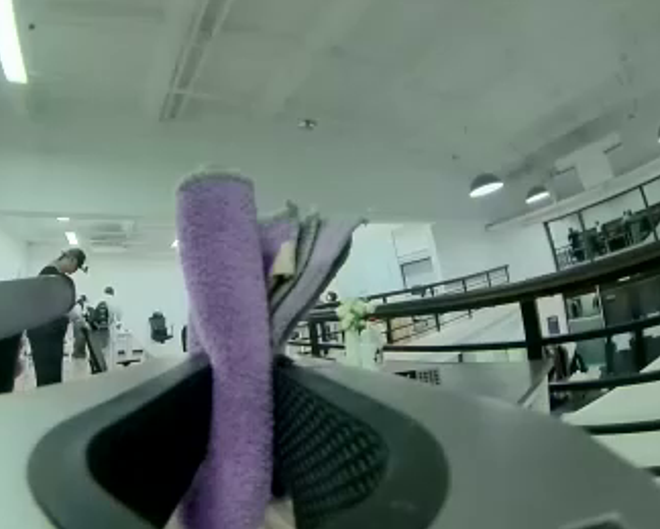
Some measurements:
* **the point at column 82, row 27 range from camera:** 1.5m
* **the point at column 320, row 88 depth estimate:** 3.4m
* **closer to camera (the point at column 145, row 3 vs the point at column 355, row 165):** the point at column 145, row 3
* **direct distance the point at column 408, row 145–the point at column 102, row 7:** 5.0m
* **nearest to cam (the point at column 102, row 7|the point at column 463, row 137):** the point at column 102, row 7
